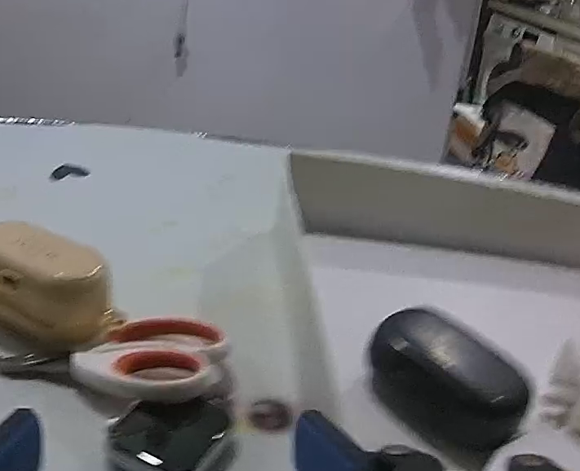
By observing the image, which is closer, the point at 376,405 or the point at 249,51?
the point at 376,405

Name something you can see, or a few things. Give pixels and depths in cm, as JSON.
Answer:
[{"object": "black oval case", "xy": [448, 379], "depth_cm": 23.6}, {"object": "beige case", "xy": [40, 285], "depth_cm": 23.5}, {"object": "white tray", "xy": [464, 208], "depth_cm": 41.1}]

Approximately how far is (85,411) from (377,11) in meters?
1.088

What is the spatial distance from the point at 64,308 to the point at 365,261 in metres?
0.198

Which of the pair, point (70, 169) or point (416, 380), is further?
point (70, 169)

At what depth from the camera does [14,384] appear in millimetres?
227

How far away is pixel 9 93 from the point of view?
1095mm

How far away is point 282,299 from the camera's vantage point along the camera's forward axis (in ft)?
1.069

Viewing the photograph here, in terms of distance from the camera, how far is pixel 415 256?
397 mm

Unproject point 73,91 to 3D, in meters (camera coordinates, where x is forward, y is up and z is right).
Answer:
(1.121, 0.289, -0.415)

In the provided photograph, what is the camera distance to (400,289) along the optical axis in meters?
0.354

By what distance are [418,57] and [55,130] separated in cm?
89.0

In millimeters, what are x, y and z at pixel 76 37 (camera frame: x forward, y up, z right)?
(1078, 388, -396)

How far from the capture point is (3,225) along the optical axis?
261 mm

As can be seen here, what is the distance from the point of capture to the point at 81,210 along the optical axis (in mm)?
373

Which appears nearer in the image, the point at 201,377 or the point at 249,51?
the point at 201,377

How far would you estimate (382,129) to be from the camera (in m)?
1.259

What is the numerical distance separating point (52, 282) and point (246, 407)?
96mm
